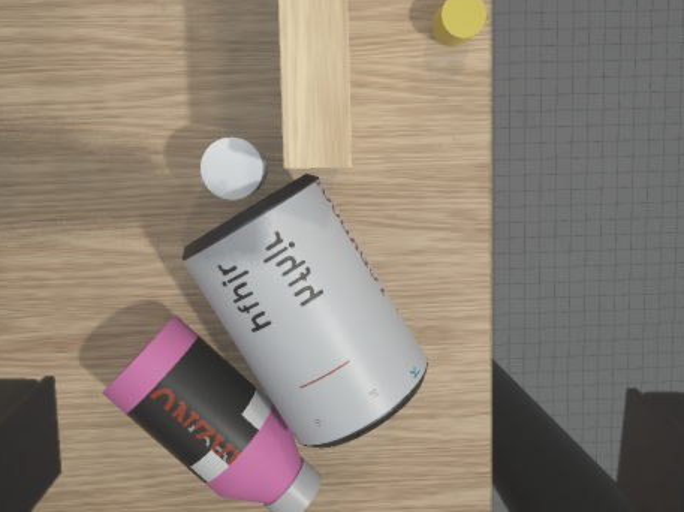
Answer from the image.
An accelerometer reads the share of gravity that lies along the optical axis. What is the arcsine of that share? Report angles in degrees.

82

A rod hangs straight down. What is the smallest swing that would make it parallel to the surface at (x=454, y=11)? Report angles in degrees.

90

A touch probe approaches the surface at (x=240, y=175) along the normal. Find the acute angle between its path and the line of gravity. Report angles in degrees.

0

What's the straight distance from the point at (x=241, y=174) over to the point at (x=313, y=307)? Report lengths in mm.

71

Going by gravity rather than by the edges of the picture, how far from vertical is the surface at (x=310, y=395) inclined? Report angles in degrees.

66

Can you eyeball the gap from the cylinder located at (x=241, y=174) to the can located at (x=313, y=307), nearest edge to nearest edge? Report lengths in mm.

5

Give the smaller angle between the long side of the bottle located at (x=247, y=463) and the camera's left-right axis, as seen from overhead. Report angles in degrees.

44

